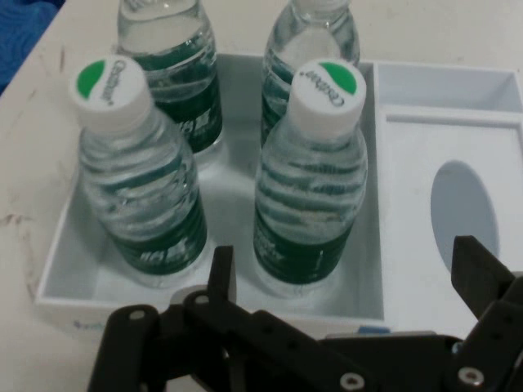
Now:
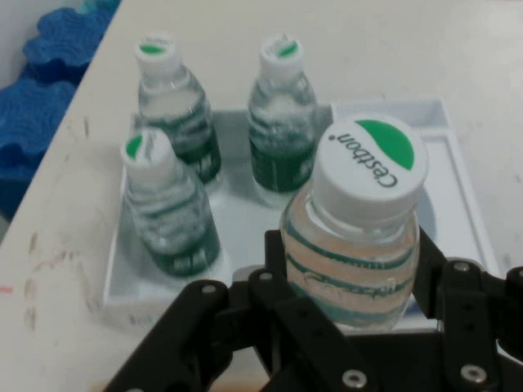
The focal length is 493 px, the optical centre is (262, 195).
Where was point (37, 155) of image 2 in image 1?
[1, 87]
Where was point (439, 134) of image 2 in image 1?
[511, 120]
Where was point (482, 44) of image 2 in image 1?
out of view
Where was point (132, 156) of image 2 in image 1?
[85, 93]
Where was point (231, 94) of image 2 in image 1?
[245, 41]
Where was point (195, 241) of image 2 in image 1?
[172, 226]
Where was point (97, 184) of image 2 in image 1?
[64, 132]
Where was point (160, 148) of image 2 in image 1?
[129, 85]
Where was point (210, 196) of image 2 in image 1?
[200, 166]
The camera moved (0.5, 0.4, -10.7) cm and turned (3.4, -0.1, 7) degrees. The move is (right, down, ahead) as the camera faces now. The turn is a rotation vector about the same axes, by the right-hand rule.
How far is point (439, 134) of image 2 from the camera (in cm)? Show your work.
Match in image 1: (511, 120)
Lens distortion: small
With the camera's turn undone = (511, 120) rotated by (-3.4, 0.1, -7) degrees = (501, 120)
Shift in x = 501 − 439 = 62 px
Pixels from centre = 501 − 262 = 239 px
Depth = (focal length × move right − pixels from centre × move ahead) ÷ shift = (493 × 0.5 − 239 × (-10.7)) ÷ 62 = (246.5 − (-2557.3)) ÷ 62 = 2803.8 ÷ 62 = 45.2 cm
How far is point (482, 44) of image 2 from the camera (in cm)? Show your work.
Match in image 1: out of view, so can't triangulate
Depth ≈ 62.5 cm
